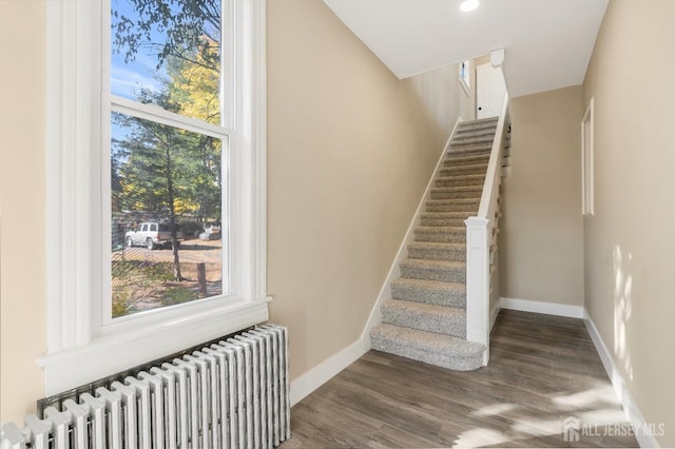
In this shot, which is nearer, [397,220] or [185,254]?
[185,254]

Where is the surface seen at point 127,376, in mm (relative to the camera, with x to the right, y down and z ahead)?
(-841, 609, 1304)

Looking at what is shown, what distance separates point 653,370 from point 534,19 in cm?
257

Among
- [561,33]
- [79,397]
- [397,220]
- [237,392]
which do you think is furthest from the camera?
[397,220]

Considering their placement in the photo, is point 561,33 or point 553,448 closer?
point 553,448

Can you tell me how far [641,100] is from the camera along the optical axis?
1.76 metres

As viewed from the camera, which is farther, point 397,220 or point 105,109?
point 397,220

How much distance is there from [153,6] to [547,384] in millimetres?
3379

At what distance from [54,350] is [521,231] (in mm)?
4827

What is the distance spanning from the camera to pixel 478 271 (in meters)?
2.81

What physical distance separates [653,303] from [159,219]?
7.94ft

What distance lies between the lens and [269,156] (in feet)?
6.60

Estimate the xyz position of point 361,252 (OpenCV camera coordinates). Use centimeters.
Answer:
(22, 26, 301)

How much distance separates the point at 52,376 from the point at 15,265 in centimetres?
39

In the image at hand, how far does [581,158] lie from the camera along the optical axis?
399cm

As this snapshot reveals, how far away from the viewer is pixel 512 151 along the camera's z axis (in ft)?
15.1

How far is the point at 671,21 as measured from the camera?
1.39m

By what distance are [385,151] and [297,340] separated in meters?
2.16

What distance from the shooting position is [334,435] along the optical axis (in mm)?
1882

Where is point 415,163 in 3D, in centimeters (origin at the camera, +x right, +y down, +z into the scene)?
(102, -80, 430)

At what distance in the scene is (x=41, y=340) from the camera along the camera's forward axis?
1096 mm

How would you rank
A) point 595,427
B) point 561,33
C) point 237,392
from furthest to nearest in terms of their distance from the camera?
1. point 561,33
2. point 595,427
3. point 237,392

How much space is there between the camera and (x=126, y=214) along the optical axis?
139 cm
